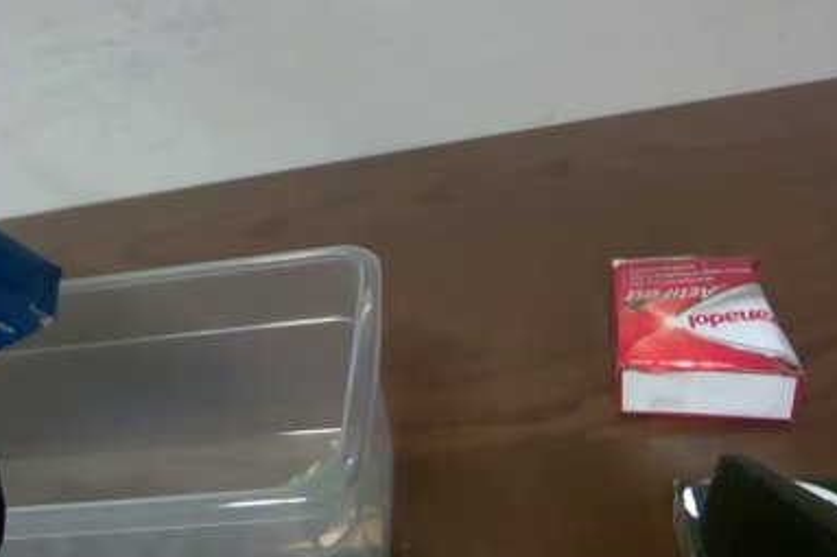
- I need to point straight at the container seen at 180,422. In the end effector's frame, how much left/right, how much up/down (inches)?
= left 3.3, down 5.9
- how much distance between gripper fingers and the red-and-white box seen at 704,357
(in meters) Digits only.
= 0.248
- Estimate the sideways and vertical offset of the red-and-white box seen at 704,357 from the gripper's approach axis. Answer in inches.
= right 5.7, down 3.6
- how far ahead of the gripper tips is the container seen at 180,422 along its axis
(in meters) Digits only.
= 0.206
